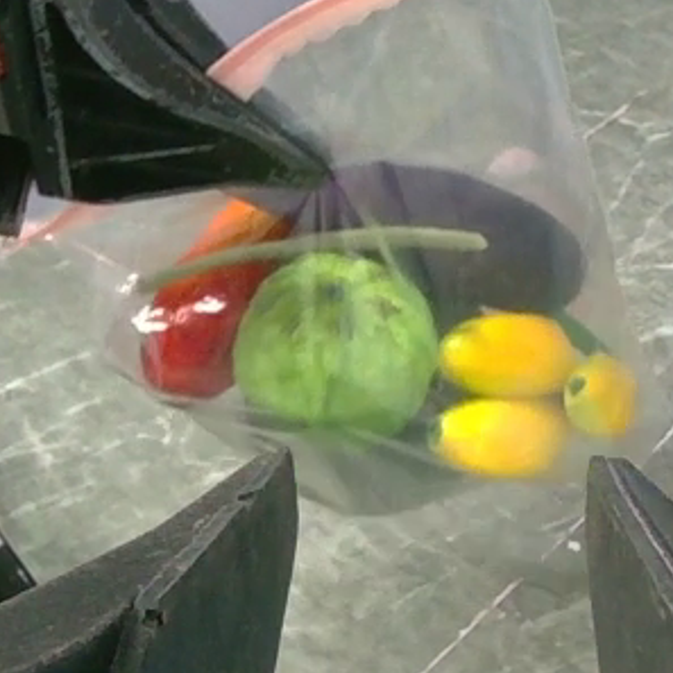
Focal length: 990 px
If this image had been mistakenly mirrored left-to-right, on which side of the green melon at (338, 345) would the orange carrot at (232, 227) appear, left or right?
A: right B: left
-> A
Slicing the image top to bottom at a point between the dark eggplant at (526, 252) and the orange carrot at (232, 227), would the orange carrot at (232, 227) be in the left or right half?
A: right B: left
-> B
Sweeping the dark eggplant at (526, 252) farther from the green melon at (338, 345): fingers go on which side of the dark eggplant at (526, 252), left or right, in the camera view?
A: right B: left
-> B
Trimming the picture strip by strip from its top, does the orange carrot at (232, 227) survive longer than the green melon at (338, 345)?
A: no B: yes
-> A
